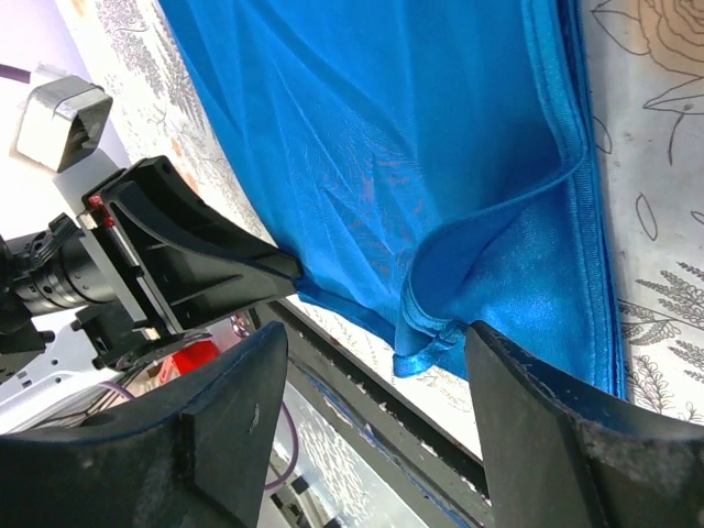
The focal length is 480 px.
the blue cloth at 398,112 offset left or right: Right by 0.8cm.
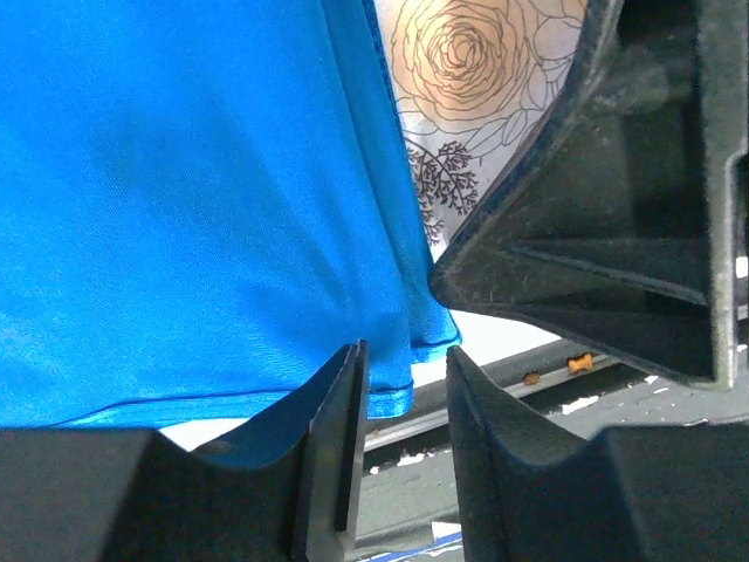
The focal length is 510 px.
the blue cloth at 169,240 offset left or right: Left by 6.9cm.
